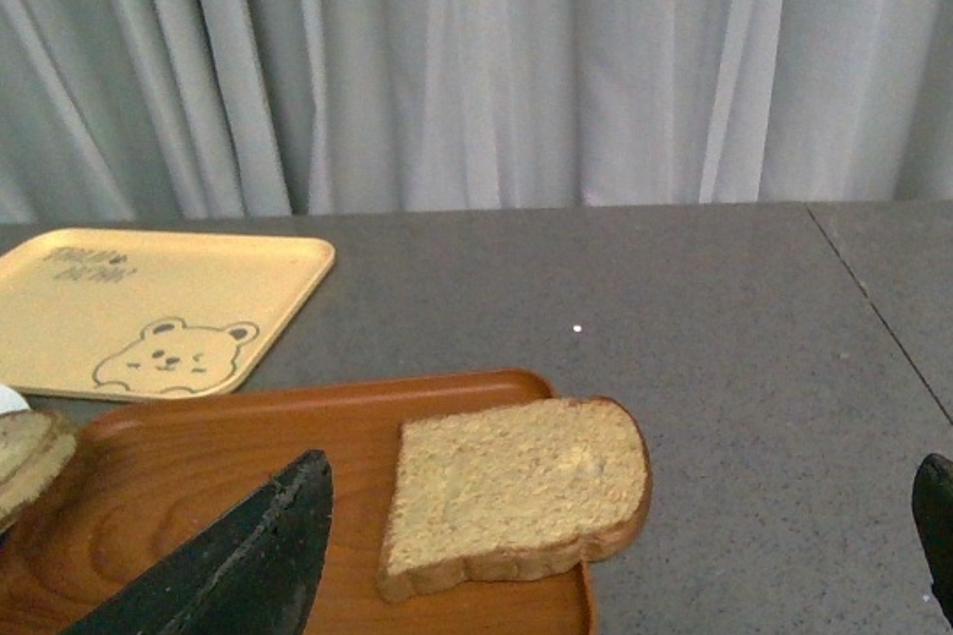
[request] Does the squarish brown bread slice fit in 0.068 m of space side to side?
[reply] No.
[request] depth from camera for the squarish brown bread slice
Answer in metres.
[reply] 0.371
